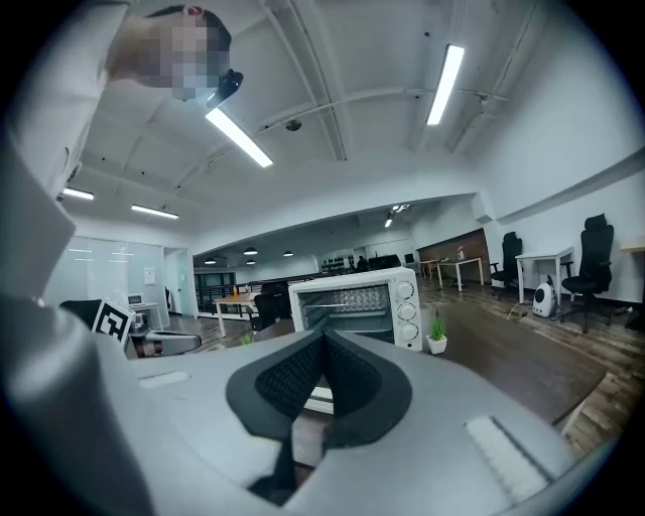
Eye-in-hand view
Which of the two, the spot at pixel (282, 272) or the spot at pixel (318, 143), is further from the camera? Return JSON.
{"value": "spot at pixel (282, 272)"}

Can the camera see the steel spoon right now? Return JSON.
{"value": false}

